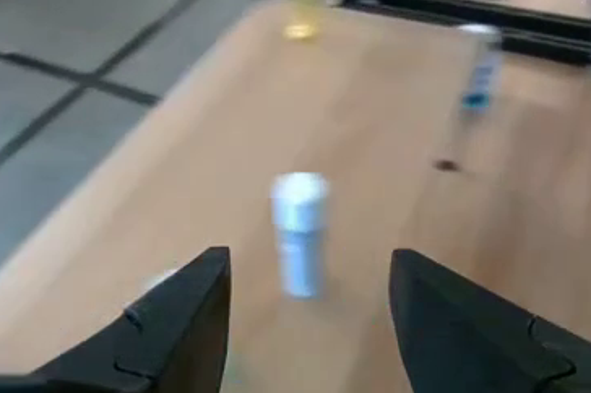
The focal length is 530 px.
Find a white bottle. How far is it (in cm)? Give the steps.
Position in the image: (301, 231)
Edges: (276, 235), (322, 235)
Size in pixels = 322 - 276 = 46 px
Real size ~ 2.1 cm
Distance from the camera = focal length * real size / size in pixels = 530 * 2.1 / 46 = 24.2 cm
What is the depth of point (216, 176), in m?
0.322
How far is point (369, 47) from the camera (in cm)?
40.6
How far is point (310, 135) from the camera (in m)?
0.342
